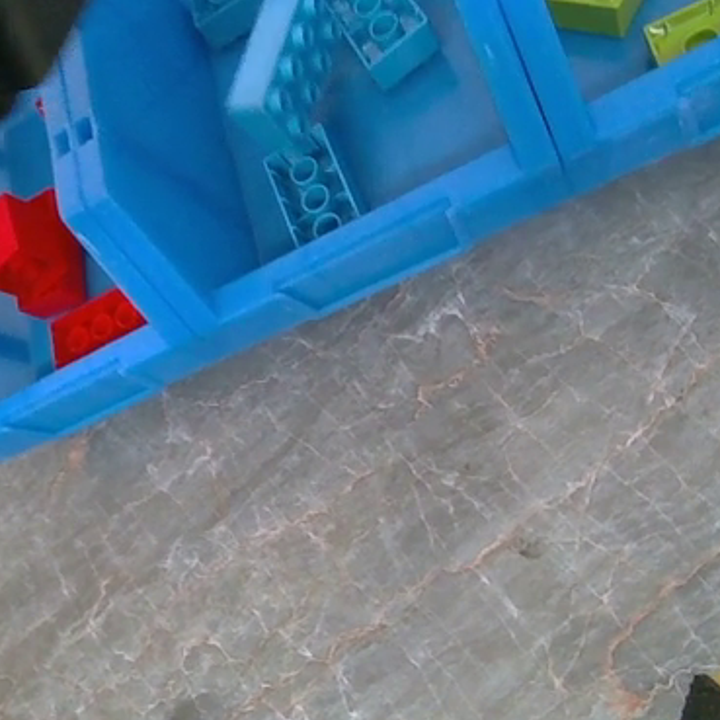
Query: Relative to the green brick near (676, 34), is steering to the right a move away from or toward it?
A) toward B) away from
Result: A) toward
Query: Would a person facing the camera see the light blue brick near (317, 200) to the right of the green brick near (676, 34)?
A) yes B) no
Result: A) yes
